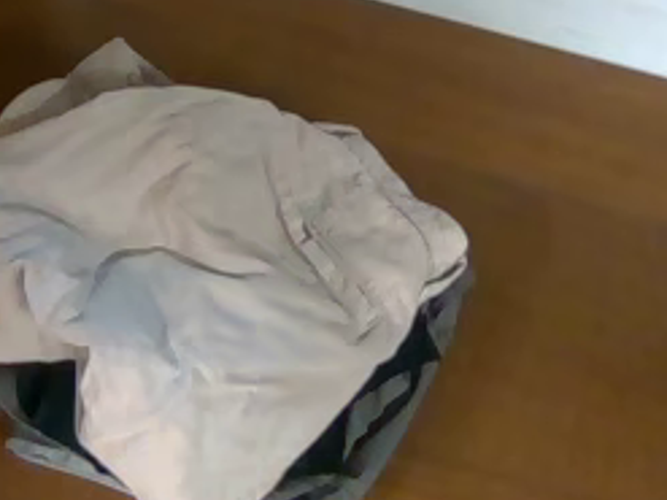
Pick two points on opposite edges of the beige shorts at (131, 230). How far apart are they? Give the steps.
Actual span ≈ 24.5 cm
Endpoints: (0, 120), (341, 407)
Span in the image = √((341 - 0)² + (407 - 120)²) = 446 px
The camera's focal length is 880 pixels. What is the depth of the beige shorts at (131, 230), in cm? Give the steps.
Distance = focal length × actual span / span in the image = 880 × 24.5 / 446 = 48.3 cm
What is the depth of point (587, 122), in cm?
75.1
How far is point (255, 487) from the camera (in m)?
0.44
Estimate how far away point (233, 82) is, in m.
0.75
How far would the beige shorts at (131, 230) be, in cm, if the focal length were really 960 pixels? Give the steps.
Distance = focal length × actual span / span in the image = 960 × 24.5 / 446 = 52.7 cm
